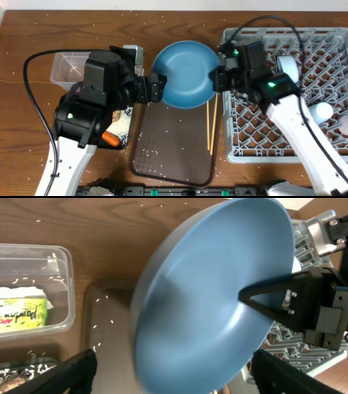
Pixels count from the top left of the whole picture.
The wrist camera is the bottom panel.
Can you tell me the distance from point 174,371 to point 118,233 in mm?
365

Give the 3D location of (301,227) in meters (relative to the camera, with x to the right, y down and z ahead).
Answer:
(0.467, -0.255, 0.649)

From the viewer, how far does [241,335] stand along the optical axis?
243 millimetres

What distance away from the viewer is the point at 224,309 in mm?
242

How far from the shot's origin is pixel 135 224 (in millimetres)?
463

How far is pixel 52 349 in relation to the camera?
0.312 meters

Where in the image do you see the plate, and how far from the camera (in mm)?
(212, 296), 228 mm

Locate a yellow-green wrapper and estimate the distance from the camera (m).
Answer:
(22,313), 0.282 m

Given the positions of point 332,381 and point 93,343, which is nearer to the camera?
point 93,343

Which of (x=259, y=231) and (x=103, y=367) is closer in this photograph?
(x=259, y=231)

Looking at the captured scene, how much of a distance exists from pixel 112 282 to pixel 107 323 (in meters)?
0.092

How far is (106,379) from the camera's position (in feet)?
1.077

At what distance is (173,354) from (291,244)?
0.586 ft

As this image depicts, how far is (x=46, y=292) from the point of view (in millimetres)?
334

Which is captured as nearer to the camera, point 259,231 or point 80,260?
point 259,231

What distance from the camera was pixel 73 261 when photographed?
374mm

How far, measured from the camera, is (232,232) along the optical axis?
18.1 cm

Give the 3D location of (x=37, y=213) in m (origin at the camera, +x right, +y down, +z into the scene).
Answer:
(-0.296, -0.177, 0.376)

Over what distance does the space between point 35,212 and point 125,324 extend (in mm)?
310
